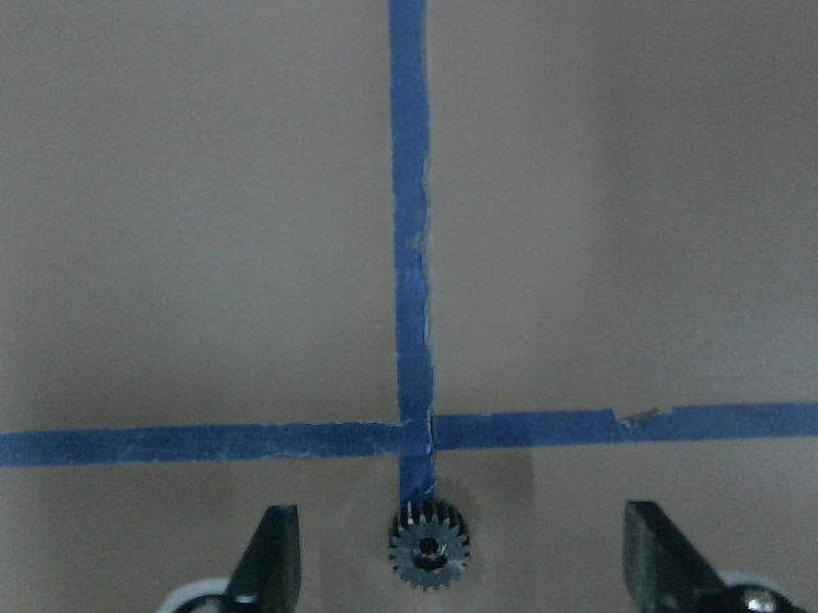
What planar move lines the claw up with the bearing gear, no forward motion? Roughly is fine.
Left 8 millimeters and down 8 millimeters.
